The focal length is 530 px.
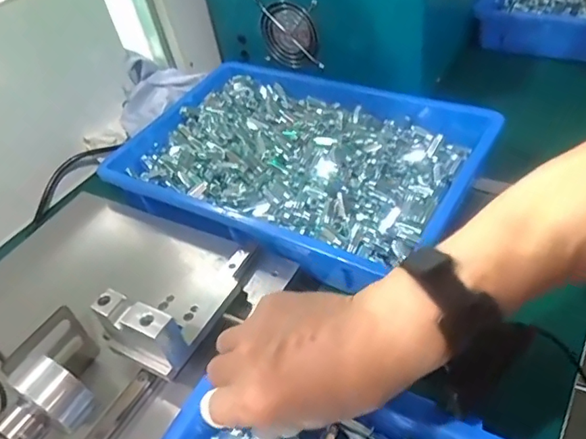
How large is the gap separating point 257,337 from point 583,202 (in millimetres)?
206

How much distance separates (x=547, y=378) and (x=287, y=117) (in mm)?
378

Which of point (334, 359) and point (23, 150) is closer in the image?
point (334, 359)

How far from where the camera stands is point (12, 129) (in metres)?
0.583

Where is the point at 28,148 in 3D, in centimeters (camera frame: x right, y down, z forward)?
(-29.9, -8.0, 59.6)

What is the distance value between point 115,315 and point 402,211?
0.275 metres

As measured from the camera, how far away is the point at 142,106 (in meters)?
0.658

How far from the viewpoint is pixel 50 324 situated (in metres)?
0.390

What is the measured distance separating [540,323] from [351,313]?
221mm

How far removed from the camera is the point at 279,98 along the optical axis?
0.636 metres

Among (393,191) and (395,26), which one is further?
(395,26)

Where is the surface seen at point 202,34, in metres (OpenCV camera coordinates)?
(-0.128, -0.262, 0.741)

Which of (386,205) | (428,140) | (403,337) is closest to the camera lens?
(403,337)

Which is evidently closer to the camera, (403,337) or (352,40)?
(403,337)

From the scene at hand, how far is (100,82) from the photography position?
2.052ft

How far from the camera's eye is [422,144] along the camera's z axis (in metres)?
0.571

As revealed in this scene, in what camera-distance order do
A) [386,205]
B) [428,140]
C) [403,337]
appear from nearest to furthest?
[403,337], [386,205], [428,140]

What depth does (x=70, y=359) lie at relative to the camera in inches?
16.75

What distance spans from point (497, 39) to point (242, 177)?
415 millimetres

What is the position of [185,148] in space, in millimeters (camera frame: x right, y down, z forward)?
(-115, -76, 564)

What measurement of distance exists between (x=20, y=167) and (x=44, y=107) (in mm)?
74

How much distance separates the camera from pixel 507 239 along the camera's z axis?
0.308 meters

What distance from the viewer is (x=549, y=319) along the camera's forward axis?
43.8 centimetres
